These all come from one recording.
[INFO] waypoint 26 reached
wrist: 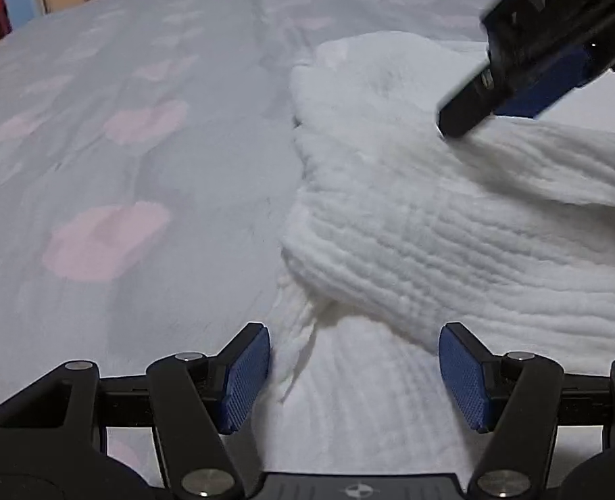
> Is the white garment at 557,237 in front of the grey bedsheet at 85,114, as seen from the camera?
Yes
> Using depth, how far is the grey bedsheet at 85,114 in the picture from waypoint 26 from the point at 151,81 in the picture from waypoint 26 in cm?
Around 7.8 centimetres
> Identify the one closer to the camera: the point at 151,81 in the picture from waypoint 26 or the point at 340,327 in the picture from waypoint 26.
The point at 340,327 in the picture from waypoint 26
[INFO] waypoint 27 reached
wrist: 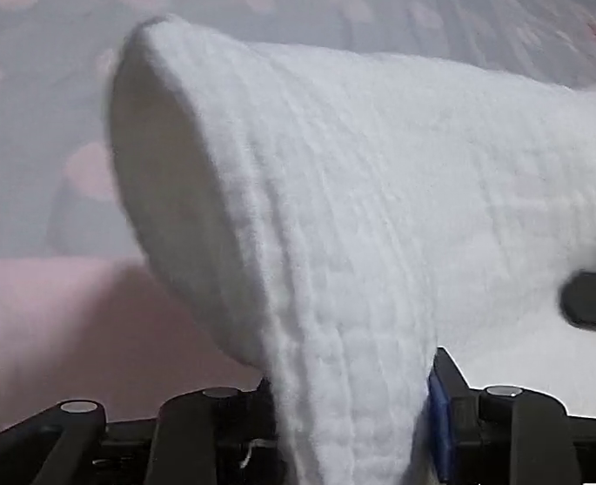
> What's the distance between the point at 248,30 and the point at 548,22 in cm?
Around 92.3 centimetres
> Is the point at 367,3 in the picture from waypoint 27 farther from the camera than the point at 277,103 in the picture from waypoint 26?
Yes
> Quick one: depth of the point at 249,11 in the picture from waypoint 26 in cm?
Around 65.6 centimetres
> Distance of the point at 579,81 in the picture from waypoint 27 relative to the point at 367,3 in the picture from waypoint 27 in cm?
Around 58.2 centimetres
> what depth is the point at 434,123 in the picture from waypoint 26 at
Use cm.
Around 22.5 centimetres
